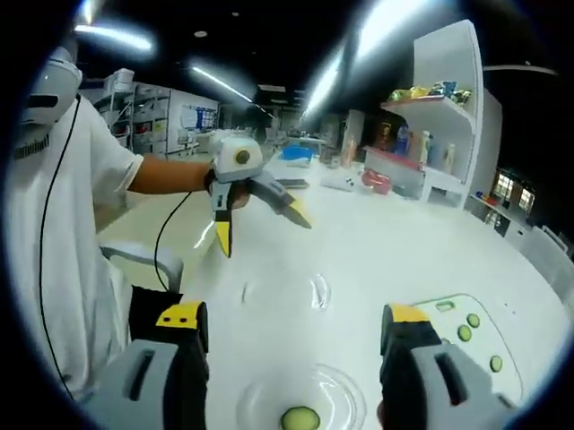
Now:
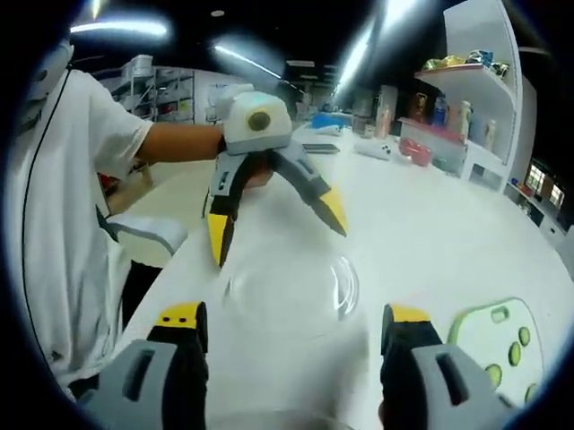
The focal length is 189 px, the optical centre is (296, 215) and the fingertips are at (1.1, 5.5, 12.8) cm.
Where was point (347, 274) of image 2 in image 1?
[321, 283]
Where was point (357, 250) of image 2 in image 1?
[326, 264]
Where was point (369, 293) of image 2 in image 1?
[336, 297]
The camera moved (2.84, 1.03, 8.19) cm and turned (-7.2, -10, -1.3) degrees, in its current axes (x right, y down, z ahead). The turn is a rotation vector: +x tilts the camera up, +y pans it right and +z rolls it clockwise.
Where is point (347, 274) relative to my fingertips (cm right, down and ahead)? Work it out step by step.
Same point in image 1: (321, 283)
Lens distortion: too large to triangulate
Depth ≈ 16.8 cm
Right of the camera ≈ 4.8 cm
Down from the camera ≈ 5.6 cm
Offset = (right, down, depth) - fingertips = (4.8, 5.6, 16.8) - (1.1, 5.5, 12.8) = (3.7, 0.1, 4.0) cm
Between the fingers? no
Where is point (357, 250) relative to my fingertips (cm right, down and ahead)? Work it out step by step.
Same point in image 1: (326, 264)
Lens distortion: small
Without the rotation = (326, 264) rotated by (7.2, 10, 1.3) degrees = (359, 242)
Parallax in y = 242 - 250 = -8 px, too small to triangulate
Depth ≈ 19.6 cm
Right of the camera ≈ 6.6 cm
Down from the camera ≈ 3.8 cm
Offset = (right, down, depth) - fingertips = (6.6, 3.8, 19.6) - (1.1, 5.5, 12.8) = (5.5, -1.7, 6.8) cm
Between the fingers? no
